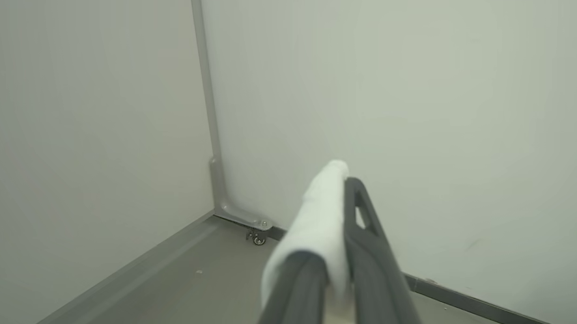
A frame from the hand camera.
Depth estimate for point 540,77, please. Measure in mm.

531

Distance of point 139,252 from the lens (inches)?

34.6

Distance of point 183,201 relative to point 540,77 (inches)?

36.1

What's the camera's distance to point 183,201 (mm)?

988

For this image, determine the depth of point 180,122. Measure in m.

0.945

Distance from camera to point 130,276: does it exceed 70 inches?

no

